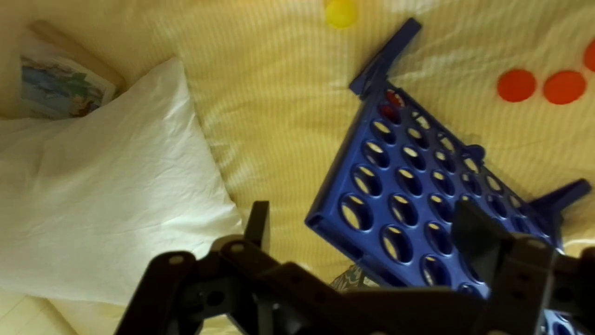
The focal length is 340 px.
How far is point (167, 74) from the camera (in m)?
0.42
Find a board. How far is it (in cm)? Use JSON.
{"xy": [385, 186], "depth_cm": 24.7}
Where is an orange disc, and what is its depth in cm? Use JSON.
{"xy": [389, 113], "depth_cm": 31.0}
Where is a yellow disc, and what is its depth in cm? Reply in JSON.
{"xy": [342, 13], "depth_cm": 34.5}
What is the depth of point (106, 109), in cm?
42.3
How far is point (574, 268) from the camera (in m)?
0.11
